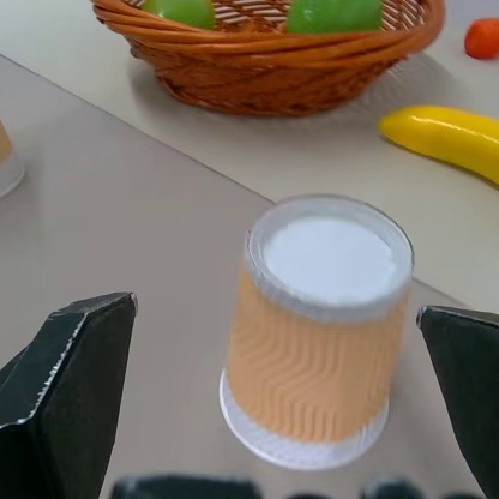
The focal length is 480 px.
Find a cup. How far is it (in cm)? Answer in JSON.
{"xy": [325, 281], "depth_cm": 14.0}
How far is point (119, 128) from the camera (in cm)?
36.3
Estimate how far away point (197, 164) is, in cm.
33.1
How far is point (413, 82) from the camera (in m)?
0.430
